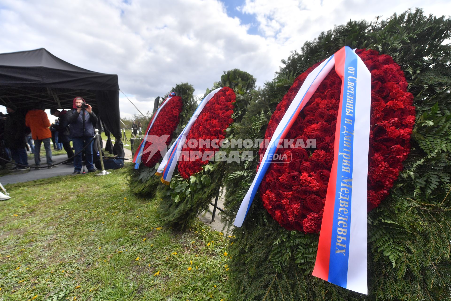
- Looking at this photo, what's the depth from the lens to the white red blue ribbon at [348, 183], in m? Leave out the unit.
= 1.11
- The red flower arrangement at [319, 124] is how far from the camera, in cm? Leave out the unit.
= 126
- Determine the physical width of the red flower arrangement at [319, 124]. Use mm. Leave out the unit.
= 736
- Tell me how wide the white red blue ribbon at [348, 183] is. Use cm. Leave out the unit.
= 18
